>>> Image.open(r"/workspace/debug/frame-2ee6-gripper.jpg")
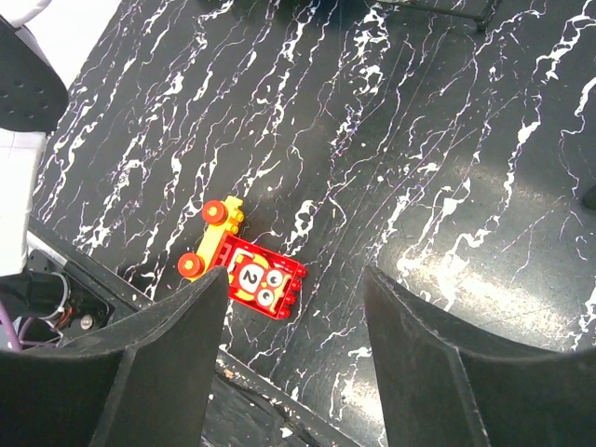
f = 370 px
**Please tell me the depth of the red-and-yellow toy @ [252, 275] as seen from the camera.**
40.3 cm

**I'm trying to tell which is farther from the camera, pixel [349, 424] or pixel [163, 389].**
Pixel [349, 424]

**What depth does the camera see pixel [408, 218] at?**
39.1 cm

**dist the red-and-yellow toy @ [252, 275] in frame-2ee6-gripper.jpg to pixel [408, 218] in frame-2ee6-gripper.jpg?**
18.0 cm

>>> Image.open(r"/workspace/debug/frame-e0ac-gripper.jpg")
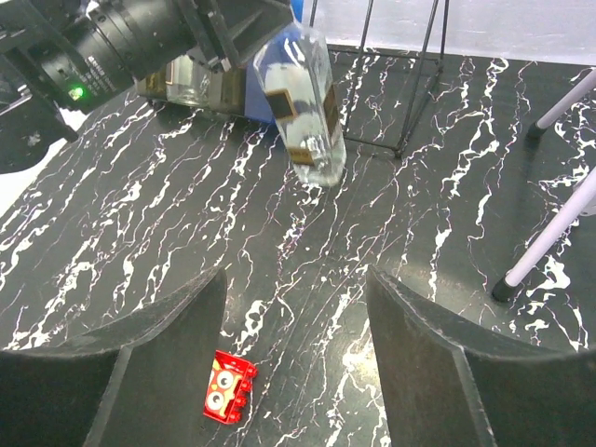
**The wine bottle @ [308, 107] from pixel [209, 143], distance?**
28.0 cm

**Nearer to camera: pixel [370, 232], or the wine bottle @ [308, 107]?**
The wine bottle @ [308, 107]

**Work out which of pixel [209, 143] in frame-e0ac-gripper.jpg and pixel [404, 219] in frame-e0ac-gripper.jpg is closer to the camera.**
Pixel [404, 219] in frame-e0ac-gripper.jpg

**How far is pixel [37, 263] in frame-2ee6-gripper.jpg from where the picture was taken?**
54.9 cm

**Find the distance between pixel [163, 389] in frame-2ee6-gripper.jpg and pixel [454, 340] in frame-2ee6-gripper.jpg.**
6.3 cm

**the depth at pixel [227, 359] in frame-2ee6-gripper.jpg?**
41.9 cm

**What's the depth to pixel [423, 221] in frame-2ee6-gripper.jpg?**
38.5 cm

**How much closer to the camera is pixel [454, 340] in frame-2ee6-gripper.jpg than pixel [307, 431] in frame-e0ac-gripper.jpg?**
30.2 cm

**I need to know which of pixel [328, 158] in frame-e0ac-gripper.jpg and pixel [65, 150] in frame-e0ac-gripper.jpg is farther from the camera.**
Pixel [65, 150] in frame-e0ac-gripper.jpg

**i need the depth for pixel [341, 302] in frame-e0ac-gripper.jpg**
43.7 cm

